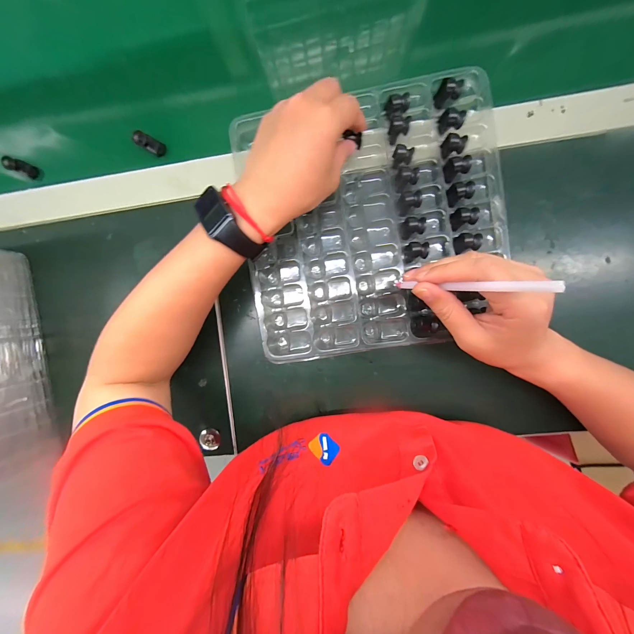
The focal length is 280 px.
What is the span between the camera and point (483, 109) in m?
0.27

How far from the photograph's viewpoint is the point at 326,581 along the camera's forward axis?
0.13 metres

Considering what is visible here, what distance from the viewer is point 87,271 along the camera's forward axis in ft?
1.23

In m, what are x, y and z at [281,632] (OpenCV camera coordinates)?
(-0.015, 0.139, 0.122)

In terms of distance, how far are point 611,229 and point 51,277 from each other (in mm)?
636

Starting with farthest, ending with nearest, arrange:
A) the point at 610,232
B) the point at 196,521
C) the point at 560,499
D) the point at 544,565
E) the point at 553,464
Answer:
the point at 610,232
the point at 553,464
the point at 560,499
the point at 196,521
the point at 544,565

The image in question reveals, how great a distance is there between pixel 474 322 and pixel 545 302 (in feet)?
0.14

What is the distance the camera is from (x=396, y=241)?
281 millimetres

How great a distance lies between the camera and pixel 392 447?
0.23m

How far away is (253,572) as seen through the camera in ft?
0.47

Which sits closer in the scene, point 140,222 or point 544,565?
point 544,565

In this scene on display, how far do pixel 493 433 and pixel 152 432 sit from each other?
28.8 cm

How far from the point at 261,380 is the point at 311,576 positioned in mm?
203

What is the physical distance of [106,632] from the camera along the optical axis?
0.413ft

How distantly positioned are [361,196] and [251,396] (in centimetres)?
25.1

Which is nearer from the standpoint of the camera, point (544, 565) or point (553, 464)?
point (544, 565)

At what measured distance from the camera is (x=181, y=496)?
0.19 m

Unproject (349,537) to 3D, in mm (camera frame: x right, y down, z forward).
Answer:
(18, 120, 150)

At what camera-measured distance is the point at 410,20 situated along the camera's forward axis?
0.41 m

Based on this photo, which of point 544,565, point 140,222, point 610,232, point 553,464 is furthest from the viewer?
point 140,222

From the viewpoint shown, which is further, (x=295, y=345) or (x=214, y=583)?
(x=295, y=345)

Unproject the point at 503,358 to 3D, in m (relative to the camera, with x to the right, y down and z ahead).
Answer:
(0.143, 0.031, 0.211)

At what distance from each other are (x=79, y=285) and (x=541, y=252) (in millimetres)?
562
